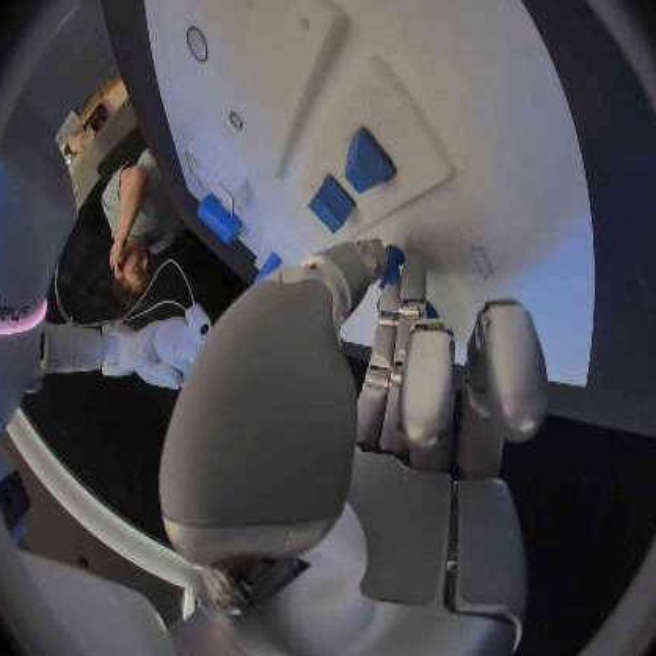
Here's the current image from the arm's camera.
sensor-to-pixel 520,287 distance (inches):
3.6
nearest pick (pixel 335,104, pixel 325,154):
pixel 335,104
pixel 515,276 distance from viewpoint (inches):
3.5
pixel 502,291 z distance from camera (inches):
4.0
